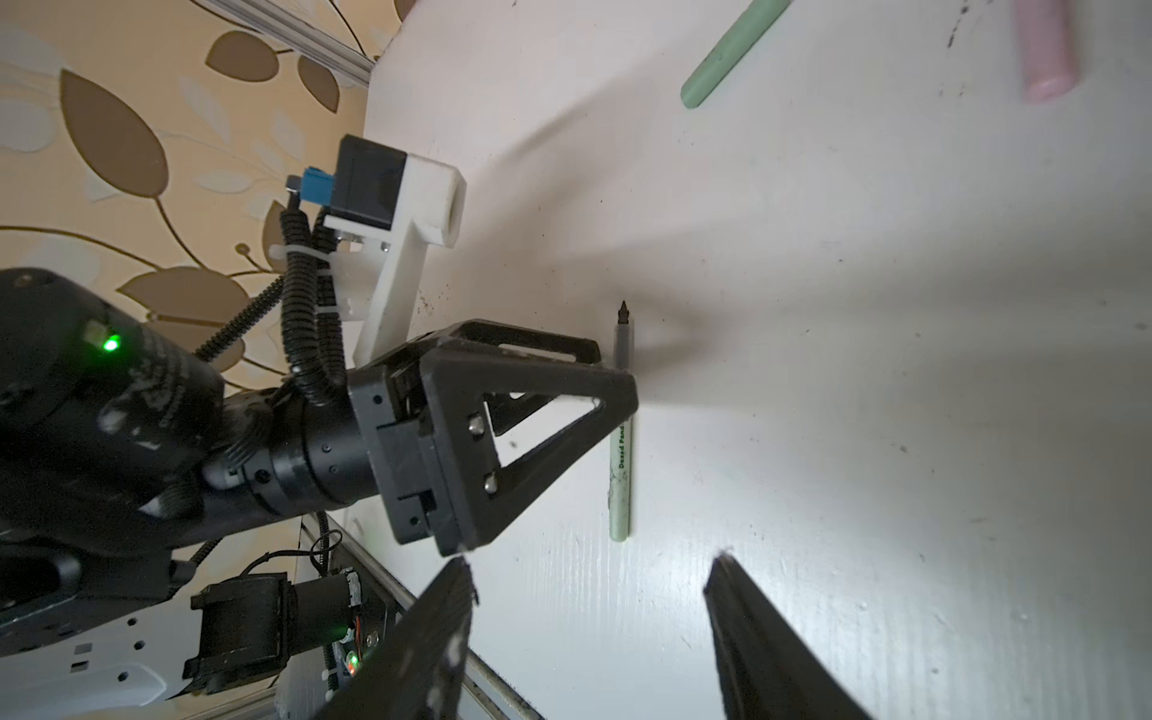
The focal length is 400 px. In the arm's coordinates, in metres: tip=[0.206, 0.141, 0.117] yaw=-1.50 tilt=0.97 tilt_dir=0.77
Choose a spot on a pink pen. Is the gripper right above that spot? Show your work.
Pink pen: pixel (1058, 56)
Spot straight below the gripper: (762, 518)
Gap right in the picture ≈ 0.107 m
Gap up in the picture ≈ 0.140 m
Picture right, in the arm's axes = (cos(yaw), sin(yaw)) = (cos(-1.50), sin(-1.50)) = (0.071, -0.997)
Picture up, in the arm's axes = (-sin(yaw), cos(yaw)) = (0.997, 0.071)
Move = gap right × picture right + gap up × picture up = 0.107 × (0.071, -0.997) + 0.140 × (0.997, 0.071) = (0.147, -0.097) m
Target = tip + move = (0.206, 0.141) + (0.147, -0.097) = (0.353, 0.044) m
Distance to move = √(0.147² + (-0.097)²) = 0.176 m
Lined up (within 0.02 m)? 0.176 ≥ 0.02, so no
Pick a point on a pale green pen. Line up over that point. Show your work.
Pale green pen: pixel (693, 93)
Spot straight below the gripper: (762, 518)
Gap right in the picture ≈ -0.012 m
Gap up in the picture ≈ 0.199 m
Picture right, in the arm's axes = (cos(yaw), sin(yaw)) = (cos(-1.50), sin(-1.50)) = (0.071, -0.997)
Picture up, in the arm's axes = (-sin(yaw), cos(yaw)) = (0.997, 0.071)
Move = gap right × picture right + gap up × picture up = -0.012 × (0.071, -0.997) + 0.199 × (0.997, 0.071) = (0.198, 0.026) m
Target = tip + move = (0.206, 0.141) + (0.198, 0.026) = (0.404, 0.167) m
Distance to move = √(0.198² + 0.026²) = 0.200 m
Lined up before moving (within 0.02 m)? 0.200 ≥ 0.02, so no
